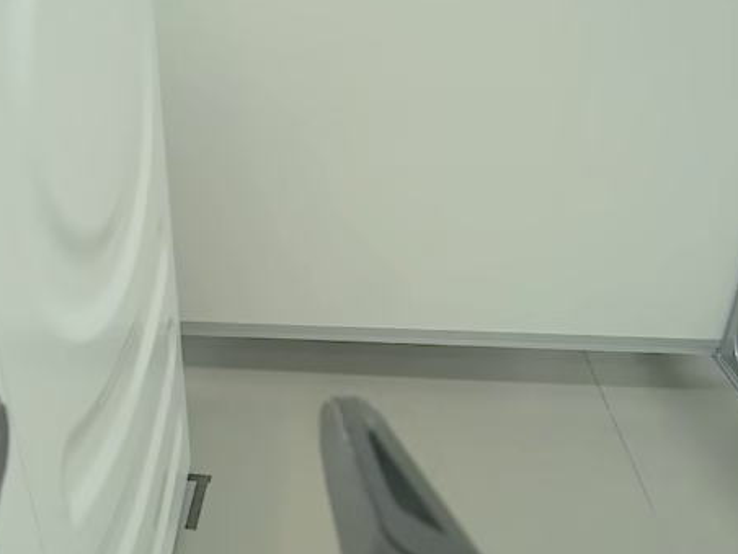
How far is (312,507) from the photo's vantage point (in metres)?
0.81

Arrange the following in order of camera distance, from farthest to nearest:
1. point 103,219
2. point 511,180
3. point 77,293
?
point 511,180, point 103,219, point 77,293

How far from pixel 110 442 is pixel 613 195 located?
1.991 feet

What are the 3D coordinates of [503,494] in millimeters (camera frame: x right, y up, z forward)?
(132, -218, 850)

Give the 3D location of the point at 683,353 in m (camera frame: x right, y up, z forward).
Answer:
(0.333, -0.089, 1.001)

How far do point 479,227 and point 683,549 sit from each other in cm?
36.4

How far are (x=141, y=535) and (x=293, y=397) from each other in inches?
16.98

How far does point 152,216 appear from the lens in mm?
636

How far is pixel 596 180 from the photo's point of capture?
90.2 cm

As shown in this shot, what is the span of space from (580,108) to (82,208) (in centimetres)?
57.6

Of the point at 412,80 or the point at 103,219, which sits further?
the point at 412,80

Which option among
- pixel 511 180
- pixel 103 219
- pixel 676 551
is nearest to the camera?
pixel 103 219

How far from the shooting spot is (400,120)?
861 millimetres

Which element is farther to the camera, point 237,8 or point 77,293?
point 237,8

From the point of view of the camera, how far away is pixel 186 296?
3.025 ft

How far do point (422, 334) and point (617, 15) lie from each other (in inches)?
13.86

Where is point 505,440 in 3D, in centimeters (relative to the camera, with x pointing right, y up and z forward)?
(14.3, -17.8, 93.2)

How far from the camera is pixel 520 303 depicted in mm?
953

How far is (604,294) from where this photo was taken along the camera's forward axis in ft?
3.14

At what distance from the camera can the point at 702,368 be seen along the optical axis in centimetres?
108.0

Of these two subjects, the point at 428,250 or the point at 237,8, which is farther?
the point at 428,250

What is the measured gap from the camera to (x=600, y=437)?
94.7 centimetres

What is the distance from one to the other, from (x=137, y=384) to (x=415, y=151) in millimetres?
421
